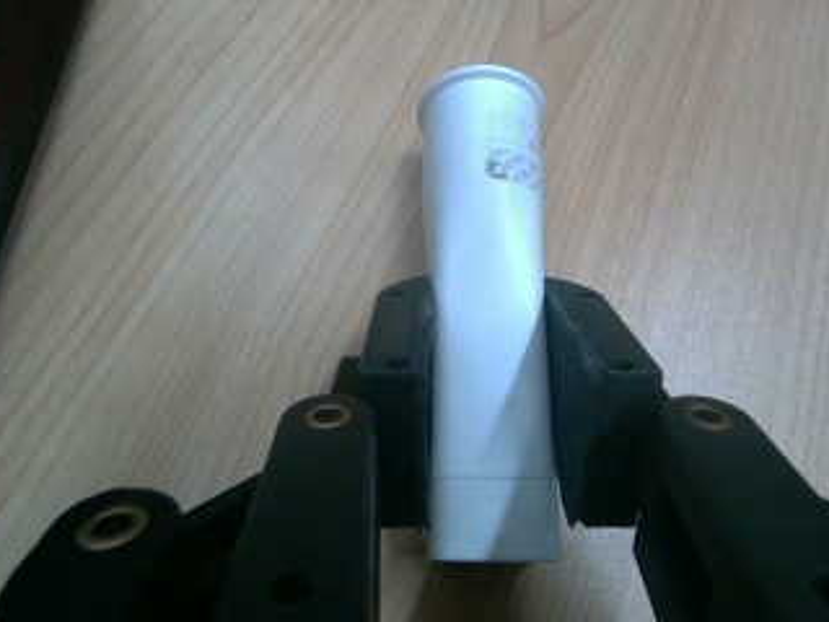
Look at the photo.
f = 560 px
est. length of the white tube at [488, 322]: 8 cm.
